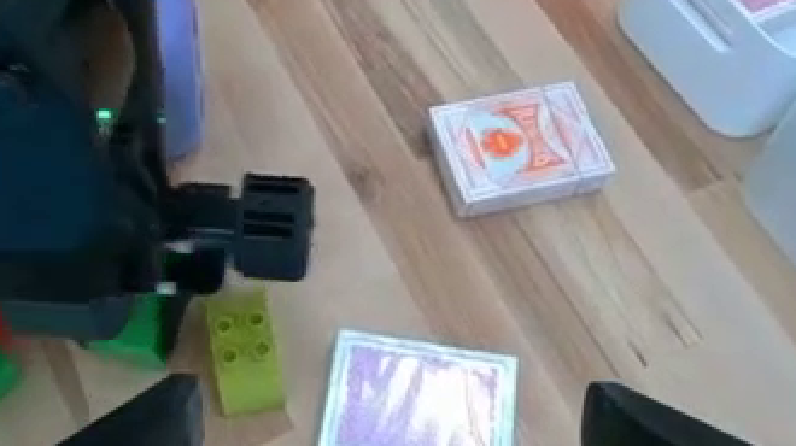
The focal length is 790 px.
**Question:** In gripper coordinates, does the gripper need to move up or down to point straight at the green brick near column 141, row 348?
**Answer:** down

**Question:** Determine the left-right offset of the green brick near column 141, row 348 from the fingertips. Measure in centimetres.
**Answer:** 9.8 to the left

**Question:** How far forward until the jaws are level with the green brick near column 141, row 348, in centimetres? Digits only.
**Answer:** 24.7

